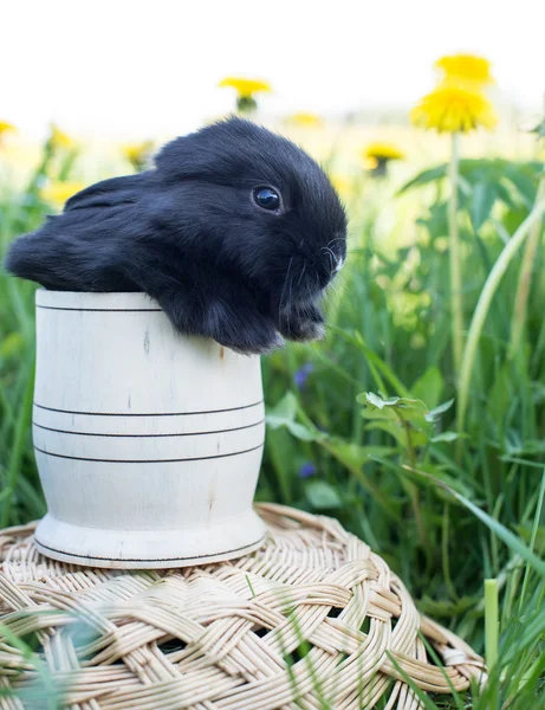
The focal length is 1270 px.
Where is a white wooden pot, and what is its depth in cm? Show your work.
Position in the image: (142, 437)
Edge pixels: (83, 295), (194, 562)
Size in pixels = sqrt((194 - 83)^2 + (562 - 295)^2) = 289 px
True size ≈ 11.0 cm
Distance from the camera = focal length * true size / size in pixels = 1270 * 11.0 / 289 = 48.3 cm
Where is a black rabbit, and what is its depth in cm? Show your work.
Position in the image: (205, 237)
Edge pixels: (11, 246), (344, 237)
Size in pixels = sqrt((344 - 11)^2 + (246 - 237)^2) = 333 px
True size ≈ 12.5 cm
Distance from the camera = focal length * true size / size in pixels = 1270 * 12.5 / 333 = 47.7 cm
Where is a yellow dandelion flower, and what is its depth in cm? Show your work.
Position in the image: (454, 110)
Edge pixels: (410, 111), (493, 110)
Size in pixels = sqrt((493 - 410)^2 + (111 - 110)^2) = 83 px
True size ≈ 3.8 cm
Distance from the camera = focal length * true size / size in pixels = 1270 * 3.8 / 83 = 58.1 cm
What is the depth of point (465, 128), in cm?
58.9
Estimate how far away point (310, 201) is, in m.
0.477
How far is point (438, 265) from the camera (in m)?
0.701
